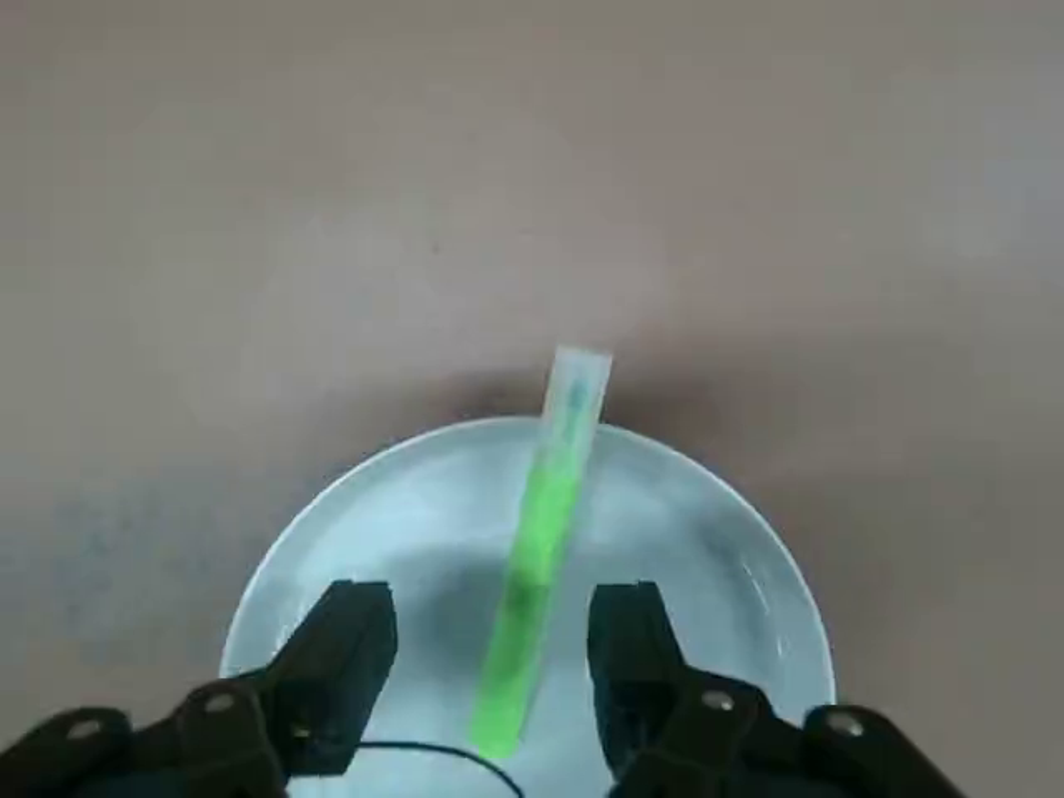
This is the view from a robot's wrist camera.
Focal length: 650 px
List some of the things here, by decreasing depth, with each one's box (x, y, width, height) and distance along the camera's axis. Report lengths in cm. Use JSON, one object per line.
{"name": "white plate", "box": [221, 417, 614, 381], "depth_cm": 20.0}
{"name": "green plastic tube", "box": [470, 349, 140, 409], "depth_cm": 18.4}

